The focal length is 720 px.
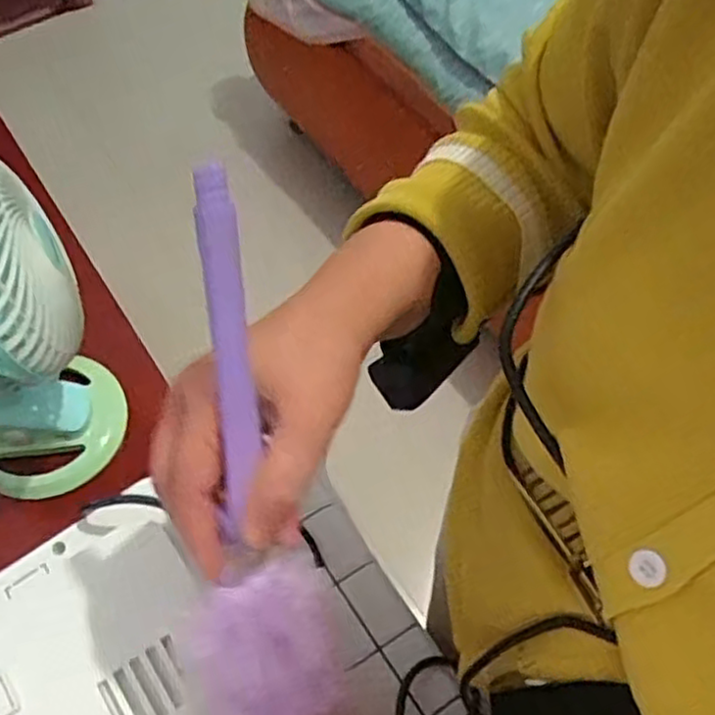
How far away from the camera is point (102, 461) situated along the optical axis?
763 millimetres

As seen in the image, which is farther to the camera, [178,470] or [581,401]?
[178,470]

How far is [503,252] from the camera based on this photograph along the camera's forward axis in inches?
15.19

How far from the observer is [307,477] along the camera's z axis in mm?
304

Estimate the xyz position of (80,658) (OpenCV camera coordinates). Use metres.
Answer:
(-0.165, 0.180, 0.408)

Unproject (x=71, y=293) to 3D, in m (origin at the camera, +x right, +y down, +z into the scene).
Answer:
(-0.255, -0.057, 0.628)

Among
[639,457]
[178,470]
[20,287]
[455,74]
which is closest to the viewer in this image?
[639,457]

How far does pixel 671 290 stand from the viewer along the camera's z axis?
254 millimetres

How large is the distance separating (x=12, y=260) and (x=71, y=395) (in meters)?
0.26

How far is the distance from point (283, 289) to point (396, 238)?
7.252ft

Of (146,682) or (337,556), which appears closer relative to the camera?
(146,682)

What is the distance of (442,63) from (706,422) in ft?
4.08

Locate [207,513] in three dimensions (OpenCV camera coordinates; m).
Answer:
(-0.066, 0.068, 0.307)

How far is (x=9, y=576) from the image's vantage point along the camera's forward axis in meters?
0.46

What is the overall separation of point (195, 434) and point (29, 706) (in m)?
0.23

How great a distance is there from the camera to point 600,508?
261 mm

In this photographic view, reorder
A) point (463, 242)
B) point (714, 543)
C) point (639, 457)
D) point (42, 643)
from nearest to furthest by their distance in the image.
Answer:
point (714, 543)
point (639, 457)
point (463, 242)
point (42, 643)

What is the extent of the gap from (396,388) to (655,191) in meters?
0.18

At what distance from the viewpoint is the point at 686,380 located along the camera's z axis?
0.25 meters

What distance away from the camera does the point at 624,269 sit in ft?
0.86

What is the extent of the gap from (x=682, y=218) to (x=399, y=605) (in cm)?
40.5

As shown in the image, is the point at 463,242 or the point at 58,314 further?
the point at 58,314

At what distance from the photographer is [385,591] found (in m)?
0.57
